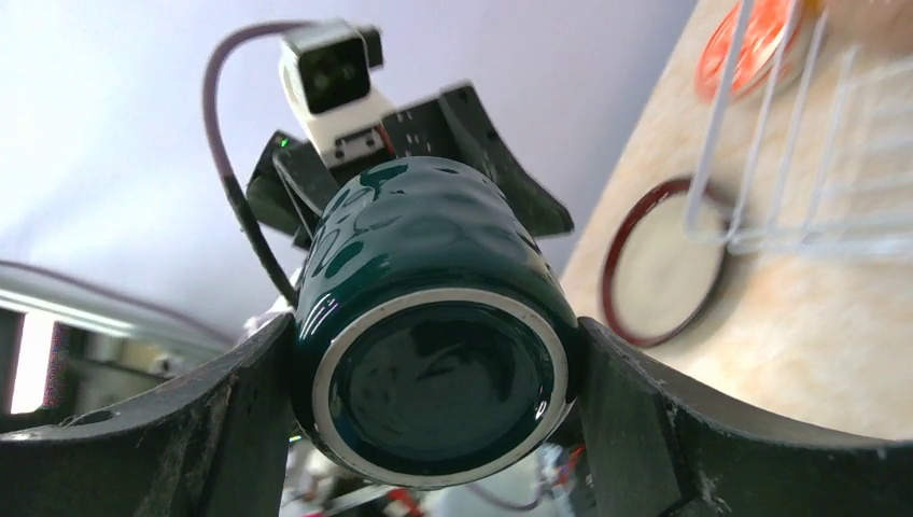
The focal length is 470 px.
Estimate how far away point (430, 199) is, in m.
0.140
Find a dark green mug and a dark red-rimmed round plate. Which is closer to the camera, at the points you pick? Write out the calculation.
Dark green mug: pixel (438, 349), depth ≈ 11.8 cm
Dark red-rimmed round plate: pixel (663, 268), depth ≈ 53.1 cm
Depths: 11.8 < 53.1
Closer: dark green mug
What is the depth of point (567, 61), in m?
0.725
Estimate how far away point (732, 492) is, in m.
0.064
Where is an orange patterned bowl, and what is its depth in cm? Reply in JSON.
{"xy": [771, 31], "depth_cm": 42.6}
